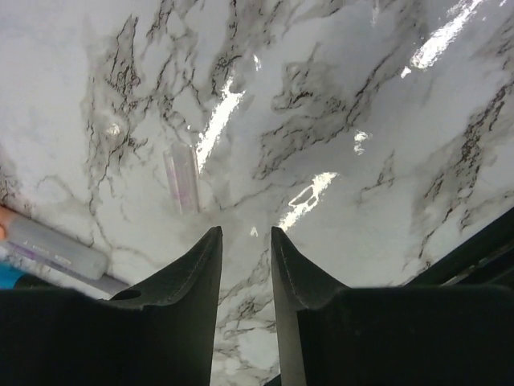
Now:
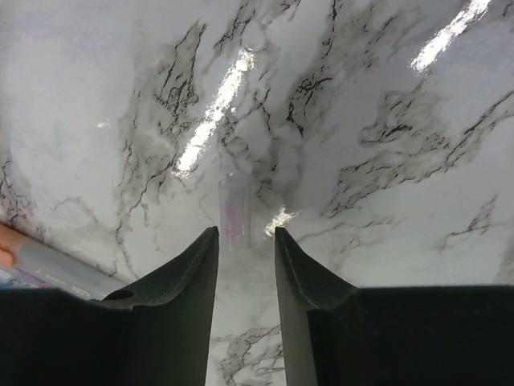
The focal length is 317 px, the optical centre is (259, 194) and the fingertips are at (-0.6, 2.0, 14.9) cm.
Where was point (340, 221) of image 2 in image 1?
[270, 182]
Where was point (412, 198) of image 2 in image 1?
[325, 157]
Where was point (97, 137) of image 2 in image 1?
[65, 119]
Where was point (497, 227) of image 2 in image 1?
[401, 179]
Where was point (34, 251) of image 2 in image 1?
[23, 226]
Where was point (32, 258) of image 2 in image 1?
[21, 232]
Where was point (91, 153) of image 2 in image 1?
[62, 133]
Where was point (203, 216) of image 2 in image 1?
[158, 184]
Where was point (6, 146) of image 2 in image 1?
out of view
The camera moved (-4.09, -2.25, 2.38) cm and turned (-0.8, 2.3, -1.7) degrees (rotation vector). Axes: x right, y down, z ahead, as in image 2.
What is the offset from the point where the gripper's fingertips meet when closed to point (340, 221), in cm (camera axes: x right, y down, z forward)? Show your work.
Match in image 1: (270, 182)
Lens distortion: small
Without the rotation = (270, 182) rotated by (0.8, -2.3, 1.7) degrees = (258, 178)
Disparity in x = 258 − 340 = -82 px
Pixels from centre = 258 − 259 = -1 px
Depth = (focal length × move right − pixels from centre × move ahead) ÷ disparity = (317 × (-4.09) − (-1) × 2.38) ÷ (-82) = (-1296.53 − (-2.38)) ÷ (-82) = -1294.15 ÷ (-82) = 15.8 cm
Right of the camera = (x − centre x) × depth ÷ focal length = (340 − 259) × 15.8 ÷ 317 = 4.0 cm
Down from the camera = (y − centre y) × depth ÷ focal length = (221 − 194) × 15.8 ÷ 317 = 1.3 cm
Offset = (right, down, depth) − fingertips = (4.0, 1.3, 15.8) − (-0.6, 2.0, 14.9) = (4.6, -0.7, 0.9) cm
Between the fingers? maybe
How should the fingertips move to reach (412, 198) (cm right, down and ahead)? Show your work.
Match in image 1: (325, 157)
Lens distortion: small
Without the rotation = (325, 157) rotated by (0.8, -2.3, 1.7) degrees = (313, 155)
Disparity in x = 313 − 412 = -99 px
Pixels from centre = 313 − 259 = 54 px
Depth = (focal length × move right − pixels from centre × move ahead) ÷ disparity = (317 × (-4.09) − 54 × 2.38) ÷ (-99) = (-1296.53 − 128.52) ÷ (-99) = -1425.05 ÷ (-99) = 14.4 cm
Right of the camera = (x − centre x) × depth ÷ focal length = (412 − 259) × 14.4 ÷ 317 = 7.0 cm
Down from the camera = (y − centre y) × depth ÷ focal length = (198 − 194) × 14.4 ÷ 317 = 0.2 cm
Offset = (right, down, depth) − fingertips = (7.0, 0.2, 14.4) − (-0.6, 2.0, 14.9) = (7.6, -1.8, -0.5) cm
Between the fingers? no
